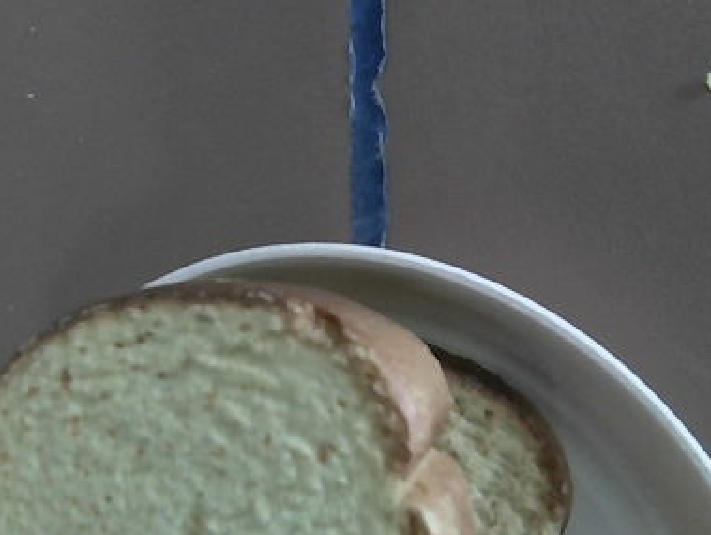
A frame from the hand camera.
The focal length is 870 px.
camera distance difference pixel (44, 111) vs pixel (252, 316)	12.5 cm
depth at pixel (15, 333)	25.7 cm
pixel (44, 111) → pixel (126, 184) length	3.6 cm
pixel (15, 333) to pixel (370, 166) dist	12.1 cm
